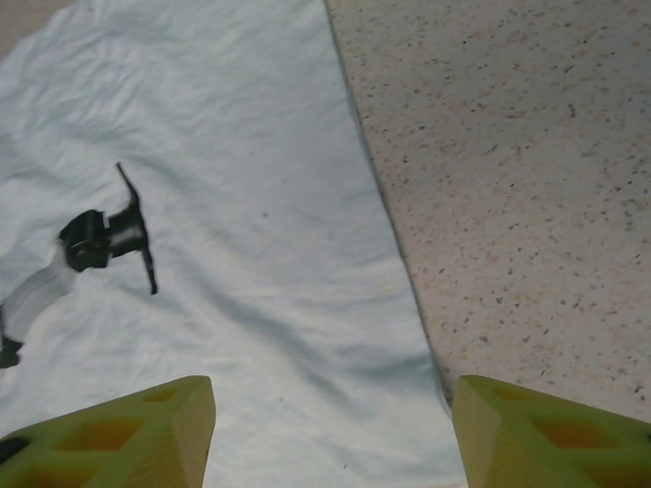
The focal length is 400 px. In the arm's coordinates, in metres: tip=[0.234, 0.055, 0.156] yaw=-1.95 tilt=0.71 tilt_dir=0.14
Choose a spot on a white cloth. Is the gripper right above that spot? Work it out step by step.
White cloth: pixel (218, 101)
Spot straight below the gripper: (432, 341)
Error right in the image ≈ -0.155 m
Error up in the image ≈ 0.179 m
Image right, in the arm's axes = (cos(yaw), sin(yaw)) = (cos(-1.95), sin(-1.95)) = (-0.370, -0.929)
Image up, in the arm's axes = (-sin(yaw), cos(yaw)) = (0.929, -0.370)
Move = error right * image right + error up * image up = -0.155 * (-0.370, -0.929) + 0.179 * (0.929, -0.370) = (0.224, 0.078) m
Target = tip + move = (0.234, 0.055) + (0.224, 0.078) = (0.458, 0.133) m
Length of the move = sqrt(0.224^2 + 0.078^2) = 0.237 m
Lined up (within 0.02 m)? 0.237 >= 0.02, so no
